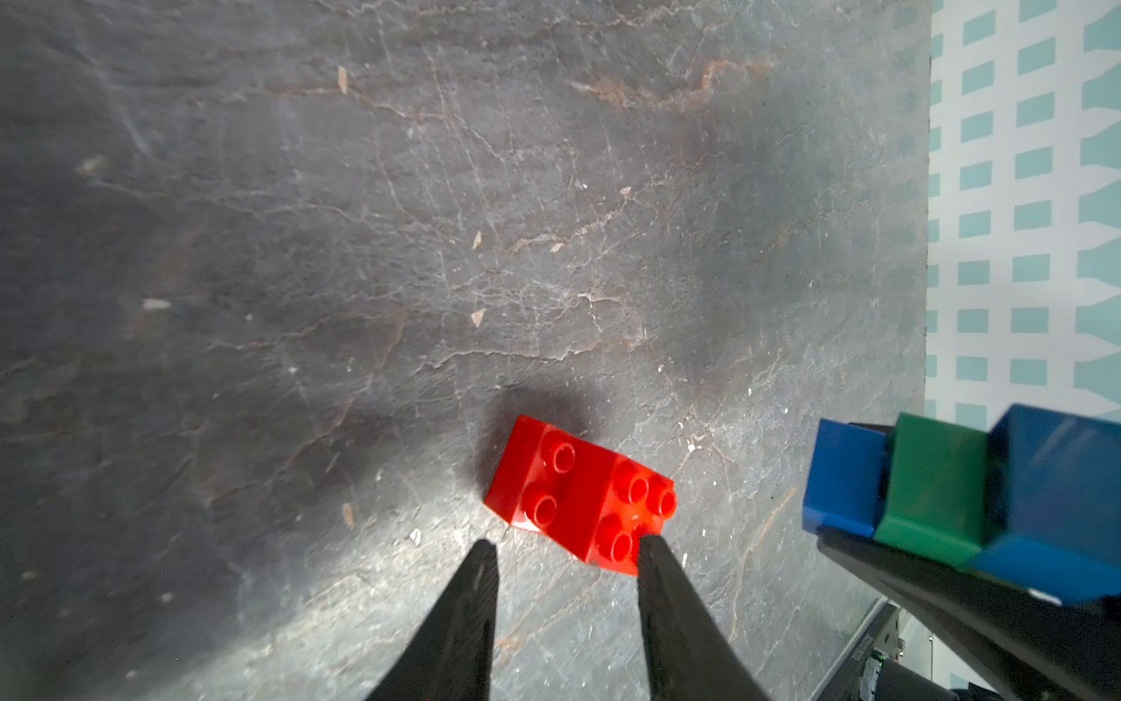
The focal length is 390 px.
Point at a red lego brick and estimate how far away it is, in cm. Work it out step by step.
Pixel: (570, 490)
Endpoints: (557, 542), (604, 449)
Apparent span = √((604 − 557)² + (542 − 449)²) = 104 px
Real span ≈ 3.2 cm
Depth = focal length × real span ÷ apparent span = 390 × 3.2 ÷ 104 = 12.0 cm
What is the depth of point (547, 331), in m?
0.152
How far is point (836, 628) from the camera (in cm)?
34.2
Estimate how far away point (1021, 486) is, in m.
0.099
